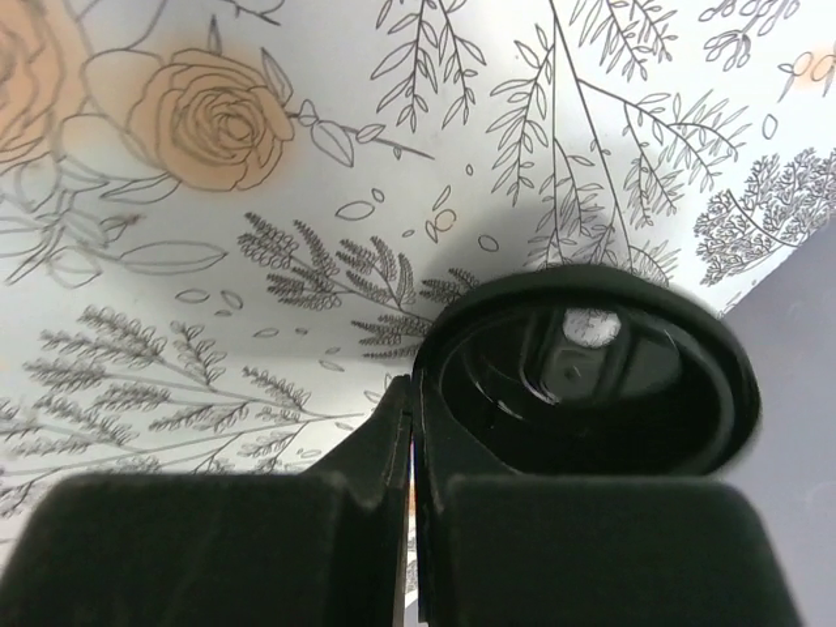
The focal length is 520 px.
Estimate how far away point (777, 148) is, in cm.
15.4
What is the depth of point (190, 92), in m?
0.090
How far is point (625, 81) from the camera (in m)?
0.119
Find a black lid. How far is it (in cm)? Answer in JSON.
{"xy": [576, 369], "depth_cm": 16.6}
